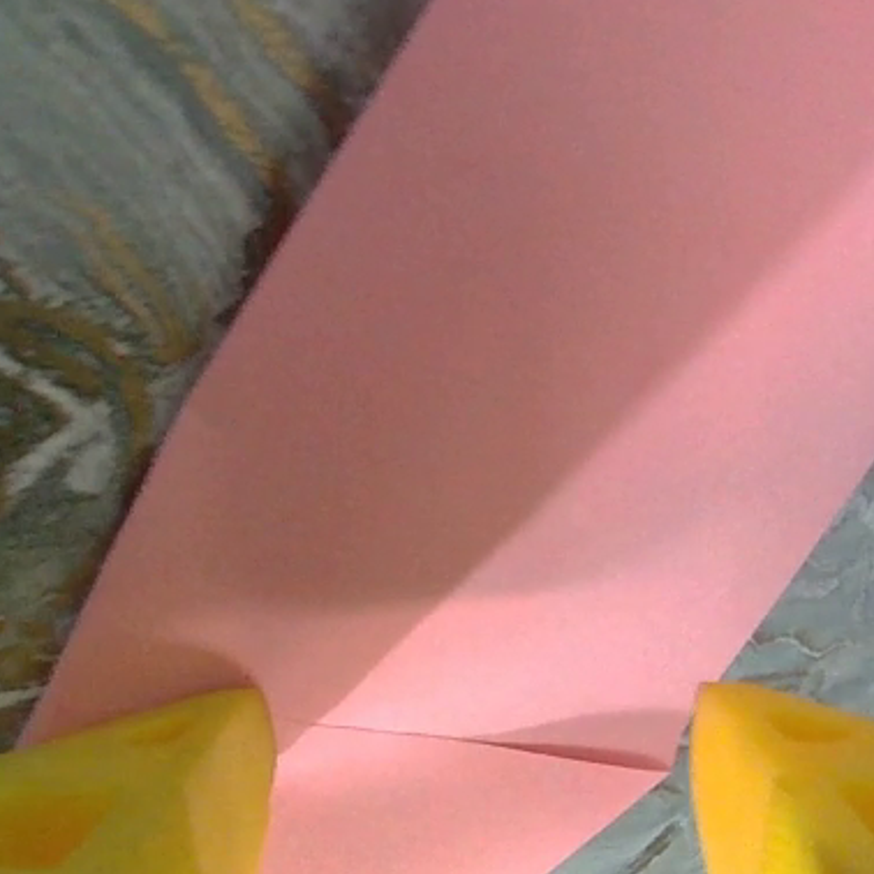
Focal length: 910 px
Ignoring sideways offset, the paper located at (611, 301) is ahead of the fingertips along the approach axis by 1.0 in.
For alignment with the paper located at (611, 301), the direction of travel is right.
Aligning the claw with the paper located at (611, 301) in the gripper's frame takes 0.6 in to the right and 1.5 in up.
